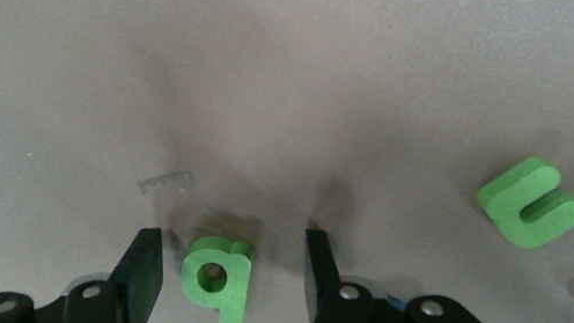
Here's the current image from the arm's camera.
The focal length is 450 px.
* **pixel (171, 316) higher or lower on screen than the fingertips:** lower
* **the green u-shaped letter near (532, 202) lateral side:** right
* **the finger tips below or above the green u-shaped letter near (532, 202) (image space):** below
